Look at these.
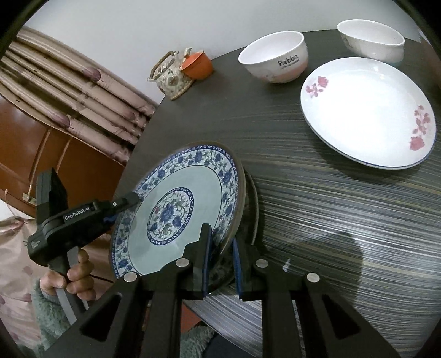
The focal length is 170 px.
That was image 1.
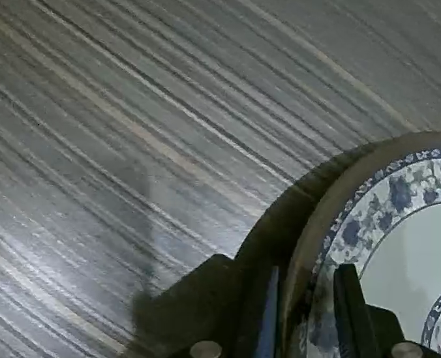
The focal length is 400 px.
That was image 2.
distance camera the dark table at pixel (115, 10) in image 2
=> ~158mm
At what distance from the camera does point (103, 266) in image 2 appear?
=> ~142mm
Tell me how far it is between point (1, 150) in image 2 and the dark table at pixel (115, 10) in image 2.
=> ~74mm
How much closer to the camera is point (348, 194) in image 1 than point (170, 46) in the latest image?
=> 39mm
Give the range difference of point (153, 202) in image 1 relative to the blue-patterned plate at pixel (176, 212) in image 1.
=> ~29mm
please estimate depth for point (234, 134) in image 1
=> ~238mm
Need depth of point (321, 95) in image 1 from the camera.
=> ~157mm
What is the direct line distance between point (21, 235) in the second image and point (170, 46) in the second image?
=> ~96mm
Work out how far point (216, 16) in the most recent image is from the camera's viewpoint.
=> ~166mm
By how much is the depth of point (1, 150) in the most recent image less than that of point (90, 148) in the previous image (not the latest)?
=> 546mm
